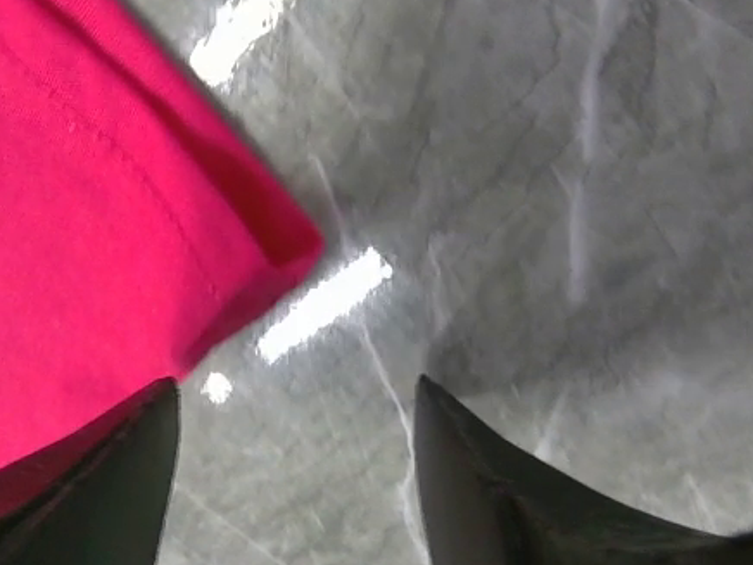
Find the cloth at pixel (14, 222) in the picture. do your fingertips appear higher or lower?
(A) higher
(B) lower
B
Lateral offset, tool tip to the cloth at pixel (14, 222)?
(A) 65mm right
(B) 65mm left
B
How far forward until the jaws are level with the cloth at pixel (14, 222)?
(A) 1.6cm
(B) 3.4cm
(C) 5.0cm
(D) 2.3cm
B
